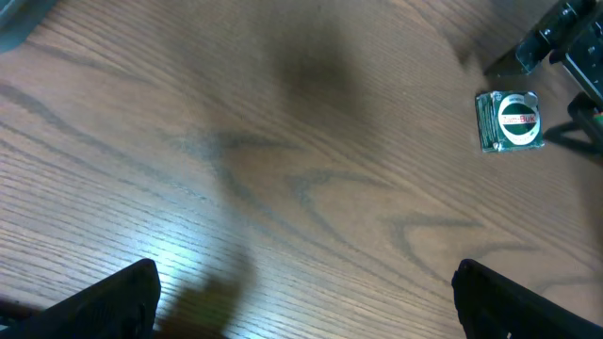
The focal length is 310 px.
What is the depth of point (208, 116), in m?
0.27
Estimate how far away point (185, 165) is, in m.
0.27
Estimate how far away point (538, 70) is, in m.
0.36
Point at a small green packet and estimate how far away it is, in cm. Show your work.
Location: (510, 123)
Edges: (478, 124), (539, 116)
Size in pixels = sqrt((539 - 478)**2 + (124 - 116)**2) = 62 px
Physical size ~ 6.8 cm
Distance from the camera = focal length * physical size / size in pixels = 310 * 6.8 / 62 = 34.0 cm
